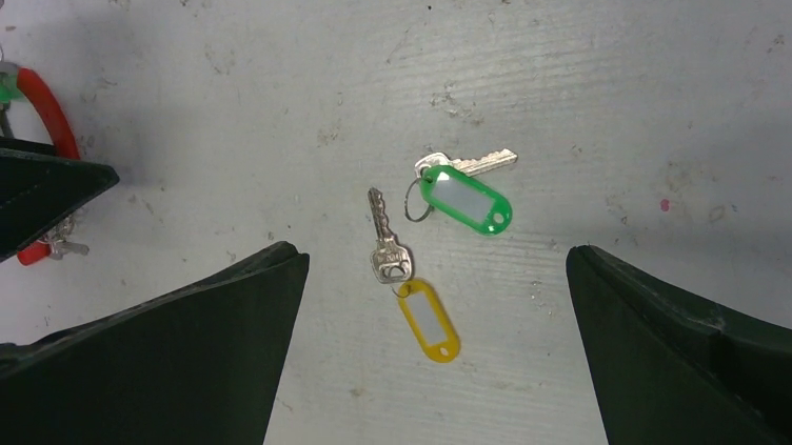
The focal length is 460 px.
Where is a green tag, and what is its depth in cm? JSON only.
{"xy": [457, 195], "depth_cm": 22.7}
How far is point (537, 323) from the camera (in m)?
0.23
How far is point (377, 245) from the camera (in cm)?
25.5
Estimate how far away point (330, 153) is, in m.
0.26
